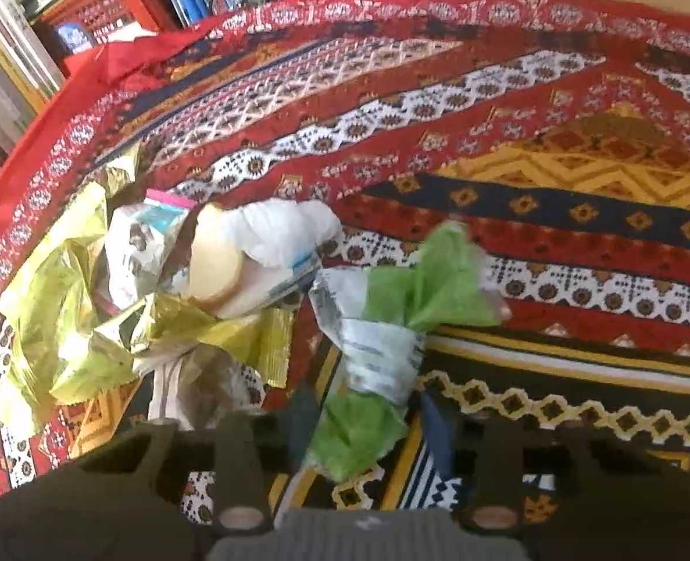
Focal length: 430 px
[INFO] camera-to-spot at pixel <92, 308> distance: 9.1 inches
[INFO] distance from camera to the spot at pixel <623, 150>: 8.3 inches
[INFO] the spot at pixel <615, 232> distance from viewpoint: 7.5 inches
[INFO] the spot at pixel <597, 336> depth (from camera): 6.7 inches
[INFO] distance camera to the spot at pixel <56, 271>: 8.8 inches
